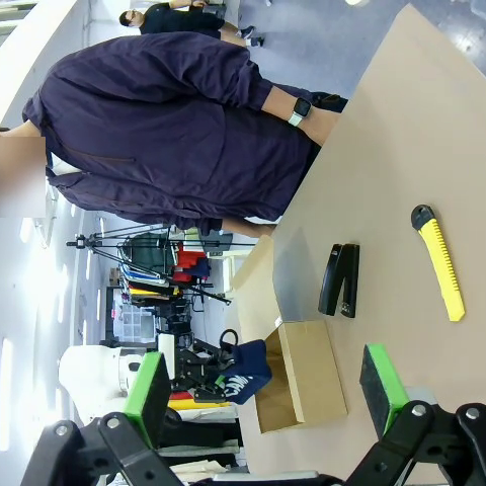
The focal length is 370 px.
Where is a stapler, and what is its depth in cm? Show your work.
Pixel: (339, 280)
Edges: (323, 278), (358, 281)
Size in pixels = √((358 - 323)² + (281 - 278)²) = 35 px
Physical size ≈ 5.6 cm
Distance from the camera = focal length × physical size / size in pixels = 370 × 5.6 / 35 = 59.2 cm
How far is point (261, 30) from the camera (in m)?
3.312
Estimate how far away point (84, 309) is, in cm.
545.4
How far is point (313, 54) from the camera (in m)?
2.335
